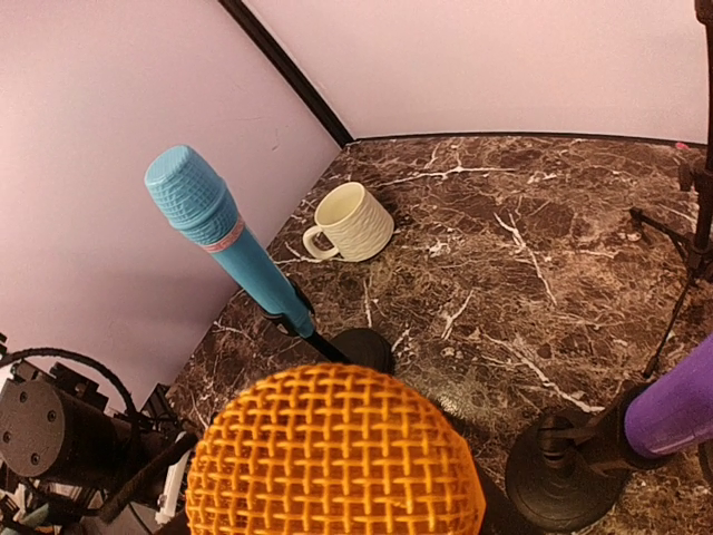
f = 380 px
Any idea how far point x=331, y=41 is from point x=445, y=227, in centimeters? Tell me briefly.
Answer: As the crow flies, point x=331, y=41 to point x=445, y=227 is 43.9 centimeters.
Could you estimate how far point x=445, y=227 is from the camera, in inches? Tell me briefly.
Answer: Point x=445, y=227 sits 21.0 inches from the camera.
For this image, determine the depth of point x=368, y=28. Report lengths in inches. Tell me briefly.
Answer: Seen from the camera, point x=368, y=28 lies at a depth of 22.8 inches.
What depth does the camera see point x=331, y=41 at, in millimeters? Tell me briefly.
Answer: From the viewpoint of this photo, point x=331, y=41 is 658 millimeters away.
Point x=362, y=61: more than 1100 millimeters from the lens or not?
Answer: No
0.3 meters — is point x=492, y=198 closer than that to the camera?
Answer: No
